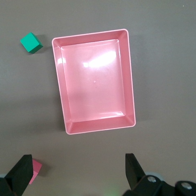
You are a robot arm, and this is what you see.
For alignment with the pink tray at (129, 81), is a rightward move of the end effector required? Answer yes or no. Yes
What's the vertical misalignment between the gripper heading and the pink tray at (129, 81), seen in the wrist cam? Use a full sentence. In the end effector frame, the vertical misalignment between the approach axis and the pink tray at (129, 81) is 7.3 cm up.
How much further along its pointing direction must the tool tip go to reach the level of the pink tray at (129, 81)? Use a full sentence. The fingertips would draw even with the pink tray at (129, 81) after a forward move of 37.4 cm.
